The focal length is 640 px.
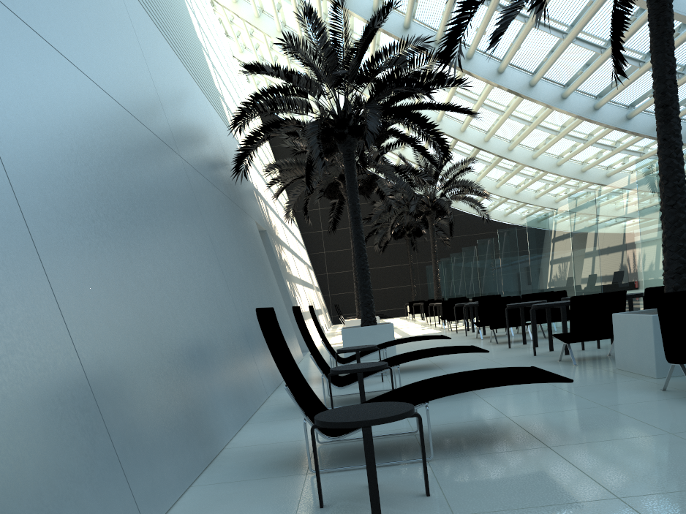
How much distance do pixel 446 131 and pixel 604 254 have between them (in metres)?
14.0

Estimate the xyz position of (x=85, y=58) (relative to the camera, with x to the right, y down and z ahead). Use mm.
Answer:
(-2169, -1634, 5759)

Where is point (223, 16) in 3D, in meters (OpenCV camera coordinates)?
(-4.96, -9.78, 28.69)

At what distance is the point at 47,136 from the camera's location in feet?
13.6

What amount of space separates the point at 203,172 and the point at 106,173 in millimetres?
4881

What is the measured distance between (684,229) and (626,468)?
4210mm

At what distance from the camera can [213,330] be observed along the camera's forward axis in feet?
21.7

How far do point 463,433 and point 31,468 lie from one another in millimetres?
3257

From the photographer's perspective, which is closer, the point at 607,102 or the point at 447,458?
the point at 447,458

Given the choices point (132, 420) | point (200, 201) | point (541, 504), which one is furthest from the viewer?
point (200, 201)

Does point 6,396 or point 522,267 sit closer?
point 6,396

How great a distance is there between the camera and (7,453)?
237 centimetres

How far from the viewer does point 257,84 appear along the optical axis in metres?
36.3

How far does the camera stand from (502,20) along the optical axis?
9.06m

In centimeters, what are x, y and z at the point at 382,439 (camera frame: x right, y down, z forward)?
(32, 145, 493)

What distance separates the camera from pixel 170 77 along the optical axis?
10.2 m

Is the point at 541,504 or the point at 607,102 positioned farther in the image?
the point at 607,102

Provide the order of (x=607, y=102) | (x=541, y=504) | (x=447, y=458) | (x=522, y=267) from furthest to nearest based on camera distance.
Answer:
(x=607, y=102)
(x=522, y=267)
(x=447, y=458)
(x=541, y=504)

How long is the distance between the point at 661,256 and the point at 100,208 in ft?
25.6

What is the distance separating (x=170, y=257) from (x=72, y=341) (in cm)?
275

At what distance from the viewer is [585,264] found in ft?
39.6

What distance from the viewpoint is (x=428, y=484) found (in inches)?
132

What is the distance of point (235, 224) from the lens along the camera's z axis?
11.2m
